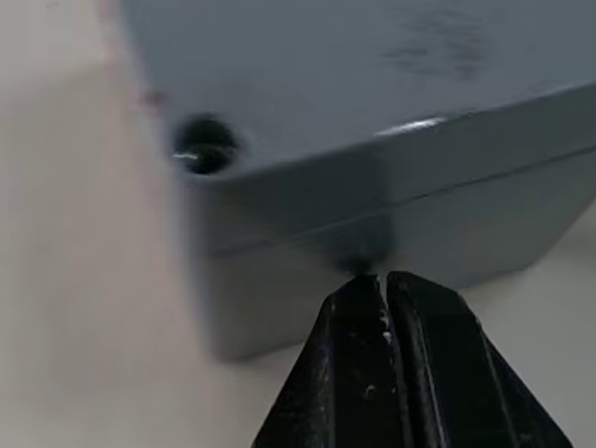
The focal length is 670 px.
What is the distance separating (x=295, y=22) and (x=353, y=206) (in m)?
0.023

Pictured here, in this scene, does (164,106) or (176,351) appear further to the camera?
(176,351)

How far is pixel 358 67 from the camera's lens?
3.03 inches

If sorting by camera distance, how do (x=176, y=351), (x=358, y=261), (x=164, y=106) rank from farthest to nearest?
(x=176, y=351)
(x=358, y=261)
(x=164, y=106)

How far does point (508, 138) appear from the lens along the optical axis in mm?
81

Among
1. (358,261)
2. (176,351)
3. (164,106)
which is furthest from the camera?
(176,351)

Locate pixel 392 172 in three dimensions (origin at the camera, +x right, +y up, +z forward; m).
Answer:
(0.011, 0.006, 0.078)

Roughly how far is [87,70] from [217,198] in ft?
0.302

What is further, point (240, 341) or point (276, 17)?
point (240, 341)

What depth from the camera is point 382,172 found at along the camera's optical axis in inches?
3.05

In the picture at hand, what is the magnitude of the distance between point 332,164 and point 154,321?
0.199 feet

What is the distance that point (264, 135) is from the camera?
7.1cm

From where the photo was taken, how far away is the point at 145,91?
7.4 centimetres

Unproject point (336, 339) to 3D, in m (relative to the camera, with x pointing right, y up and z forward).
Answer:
(0.005, -0.013, 0.078)

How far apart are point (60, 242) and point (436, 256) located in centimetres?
7.1

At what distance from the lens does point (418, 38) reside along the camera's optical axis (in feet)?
0.262

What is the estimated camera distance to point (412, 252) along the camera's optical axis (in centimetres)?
9.6

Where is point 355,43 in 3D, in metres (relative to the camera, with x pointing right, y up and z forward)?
(0.007, 0.021, 0.079)

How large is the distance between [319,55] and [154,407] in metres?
0.067

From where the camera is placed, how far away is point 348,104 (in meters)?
0.074

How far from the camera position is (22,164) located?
0.445 feet

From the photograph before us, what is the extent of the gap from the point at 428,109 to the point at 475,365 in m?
0.028

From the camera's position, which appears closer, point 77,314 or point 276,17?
point 276,17
